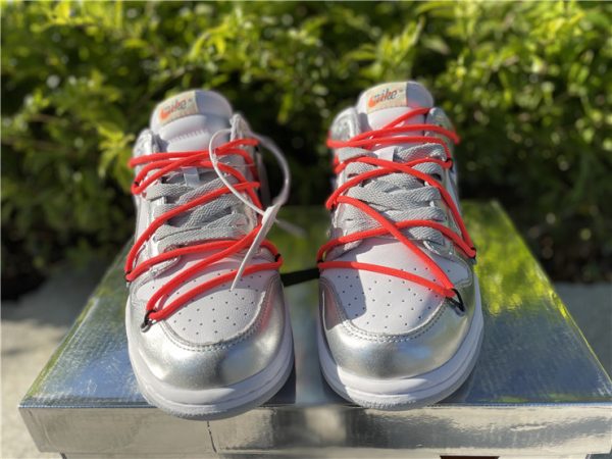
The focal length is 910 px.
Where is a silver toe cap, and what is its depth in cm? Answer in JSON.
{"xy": [211, 355], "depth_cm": 57.4}
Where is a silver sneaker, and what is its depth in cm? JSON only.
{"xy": [205, 265], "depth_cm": 61.7}
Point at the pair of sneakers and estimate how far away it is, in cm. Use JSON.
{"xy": [361, 262], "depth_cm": 62.7}
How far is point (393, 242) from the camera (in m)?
0.632
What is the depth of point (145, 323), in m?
0.606
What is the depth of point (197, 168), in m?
0.675
